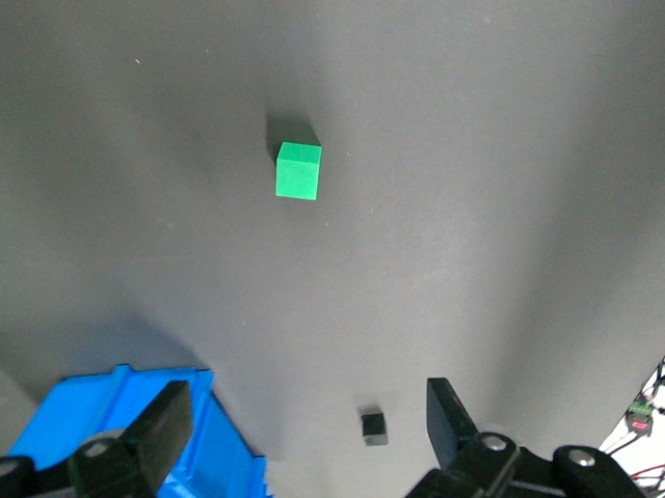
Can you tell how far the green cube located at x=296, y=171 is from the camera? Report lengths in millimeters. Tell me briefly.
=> 336 millimetres or so.
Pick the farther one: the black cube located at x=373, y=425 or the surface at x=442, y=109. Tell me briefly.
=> The black cube located at x=373, y=425 is the more distant one.
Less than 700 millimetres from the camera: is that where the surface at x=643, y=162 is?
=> Yep.
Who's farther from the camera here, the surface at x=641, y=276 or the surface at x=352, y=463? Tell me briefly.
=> That's the surface at x=352, y=463.
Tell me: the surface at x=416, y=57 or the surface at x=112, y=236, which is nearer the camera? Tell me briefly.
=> The nearer one is the surface at x=416, y=57.
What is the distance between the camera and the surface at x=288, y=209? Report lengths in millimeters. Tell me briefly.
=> That's 398 millimetres.
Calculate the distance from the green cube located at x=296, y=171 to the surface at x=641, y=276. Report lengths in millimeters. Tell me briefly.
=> 392 millimetres or so.
